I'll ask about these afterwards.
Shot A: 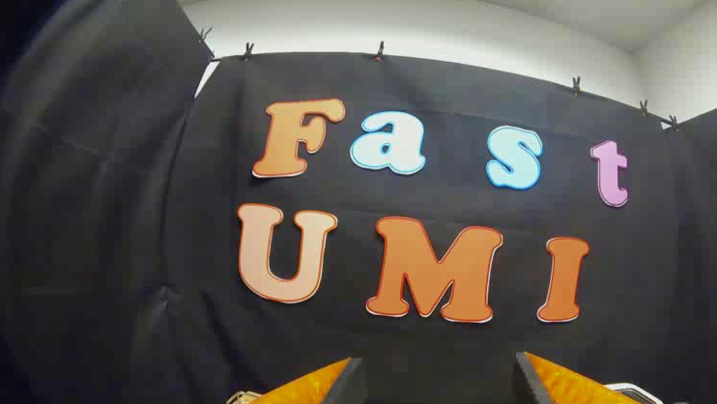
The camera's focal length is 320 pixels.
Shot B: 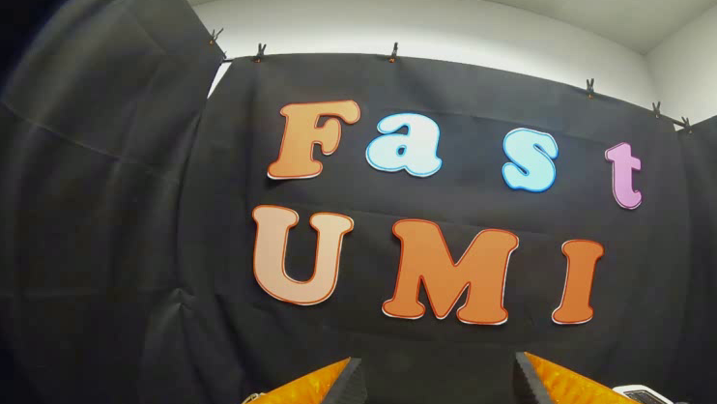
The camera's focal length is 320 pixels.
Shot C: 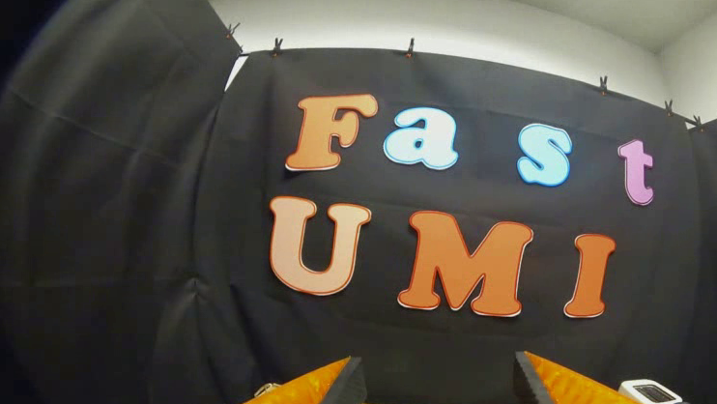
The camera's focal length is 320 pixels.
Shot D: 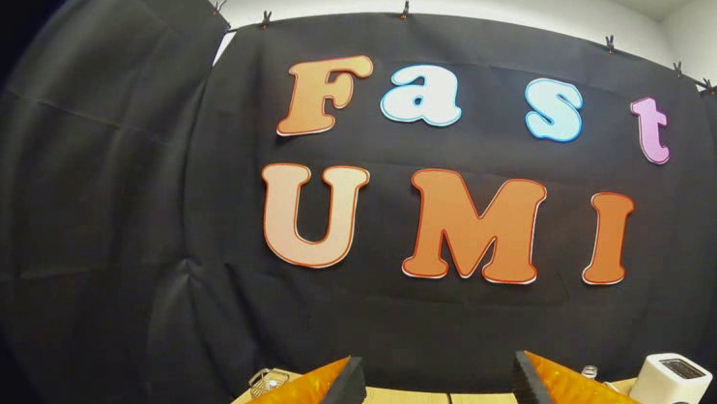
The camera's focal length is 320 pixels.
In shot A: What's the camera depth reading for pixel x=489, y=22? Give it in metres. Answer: 1.79 meters
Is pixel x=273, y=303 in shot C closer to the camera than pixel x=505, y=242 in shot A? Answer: No
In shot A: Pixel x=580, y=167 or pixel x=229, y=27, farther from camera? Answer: Pixel x=229, y=27
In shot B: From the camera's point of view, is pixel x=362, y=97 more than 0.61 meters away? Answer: Yes
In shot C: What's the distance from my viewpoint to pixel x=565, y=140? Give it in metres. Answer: 0.83 meters
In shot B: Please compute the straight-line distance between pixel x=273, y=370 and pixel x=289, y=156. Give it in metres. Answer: 0.77 meters
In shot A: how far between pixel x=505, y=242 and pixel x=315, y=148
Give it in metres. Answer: 0.64 meters
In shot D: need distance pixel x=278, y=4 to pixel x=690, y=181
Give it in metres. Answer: 2.09 meters
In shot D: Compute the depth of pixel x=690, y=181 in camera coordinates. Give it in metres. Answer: 0.59 meters
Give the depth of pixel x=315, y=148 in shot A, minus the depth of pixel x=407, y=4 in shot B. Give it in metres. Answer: -0.90 meters
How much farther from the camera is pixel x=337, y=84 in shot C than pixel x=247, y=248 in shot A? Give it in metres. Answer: 0.15 meters
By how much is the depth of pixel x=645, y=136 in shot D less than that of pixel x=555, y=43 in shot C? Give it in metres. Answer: 0.90 meters
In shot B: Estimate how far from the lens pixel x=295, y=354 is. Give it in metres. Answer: 0.82 meters
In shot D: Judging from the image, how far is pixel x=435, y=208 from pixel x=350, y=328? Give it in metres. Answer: 0.44 meters
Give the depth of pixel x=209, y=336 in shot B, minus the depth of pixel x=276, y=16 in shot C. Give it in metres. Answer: -1.11 meters
